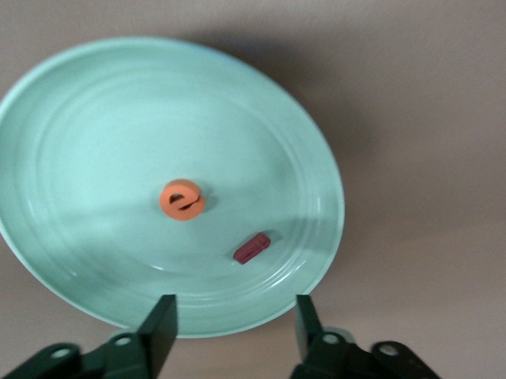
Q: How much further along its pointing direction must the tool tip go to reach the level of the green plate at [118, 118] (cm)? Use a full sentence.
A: The axial distance from the jaws to the green plate at [118, 118] is 0.9 centimetres.
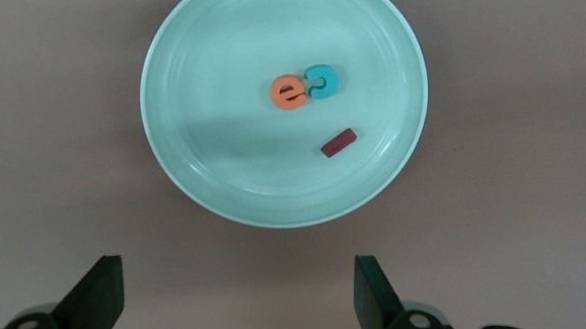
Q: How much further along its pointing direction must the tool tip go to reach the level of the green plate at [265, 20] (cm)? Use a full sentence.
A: The axial distance from the jaws to the green plate at [265, 20] is 11.4 centimetres.
